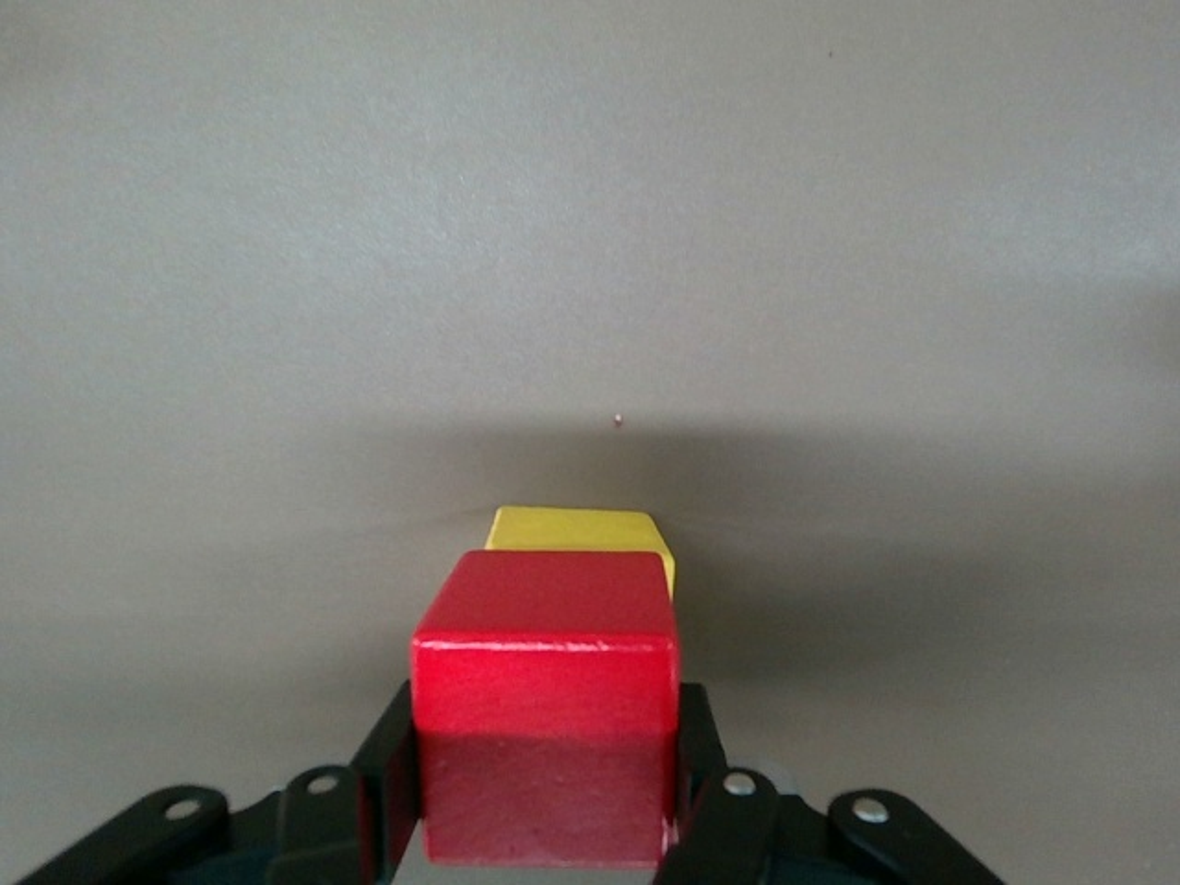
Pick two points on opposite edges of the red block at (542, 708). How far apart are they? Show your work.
True span ~ 5.0 cm
Opposite edges: (413, 708), (677, 708)
Span in the image = 677 - 413 = 264 px
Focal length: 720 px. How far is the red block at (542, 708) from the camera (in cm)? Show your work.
Distance = focal length * true span / span in the image = 720 * 5.0 / 264 = 13.6 cm
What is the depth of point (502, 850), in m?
0.140
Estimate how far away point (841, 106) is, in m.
0.218
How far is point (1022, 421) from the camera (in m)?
0.238
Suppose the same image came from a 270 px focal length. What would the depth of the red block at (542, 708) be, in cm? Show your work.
Distance = focal length * true span / span in the image = 270 * 5.0 / 264 = 5.1 cm
